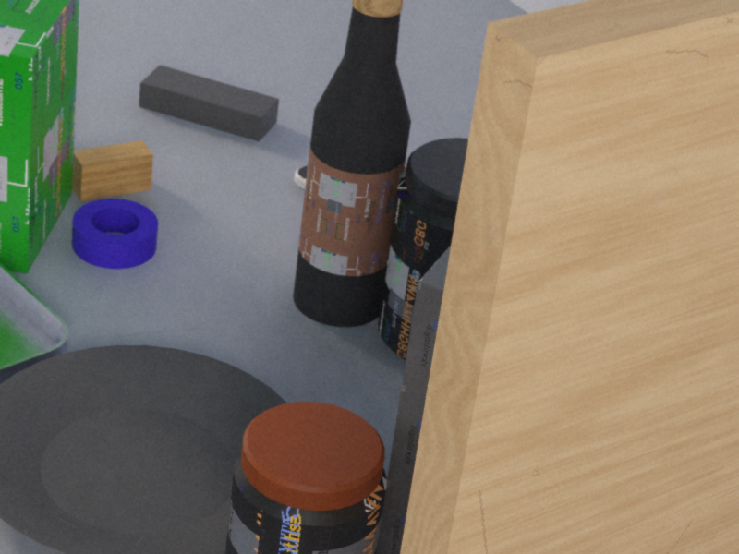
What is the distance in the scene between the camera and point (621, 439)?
589mm

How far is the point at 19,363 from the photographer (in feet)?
3.844

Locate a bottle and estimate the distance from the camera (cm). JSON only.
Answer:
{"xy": [354, 174], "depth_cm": 121.0}

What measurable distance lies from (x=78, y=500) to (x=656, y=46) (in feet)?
2.193

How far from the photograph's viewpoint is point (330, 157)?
1210 millimetres

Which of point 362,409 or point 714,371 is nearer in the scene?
point 714,371

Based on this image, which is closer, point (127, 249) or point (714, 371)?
point (714, 371)

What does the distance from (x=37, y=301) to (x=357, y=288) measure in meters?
0.199

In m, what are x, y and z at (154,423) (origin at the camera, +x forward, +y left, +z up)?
(1.165, 0.126, -0.086)

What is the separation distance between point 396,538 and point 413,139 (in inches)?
19.83

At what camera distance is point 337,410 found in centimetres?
99.7

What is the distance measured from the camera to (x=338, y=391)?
121.8cm

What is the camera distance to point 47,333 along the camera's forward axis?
1.227 m

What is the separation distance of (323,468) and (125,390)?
0.837ft

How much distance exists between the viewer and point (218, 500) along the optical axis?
1.115 metres

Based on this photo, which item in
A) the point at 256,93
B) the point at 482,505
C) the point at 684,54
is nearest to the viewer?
the point at 684,54

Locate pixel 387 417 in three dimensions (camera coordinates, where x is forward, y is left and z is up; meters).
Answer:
(1.202, -0.011, -0.085)

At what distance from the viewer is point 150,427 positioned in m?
1.161
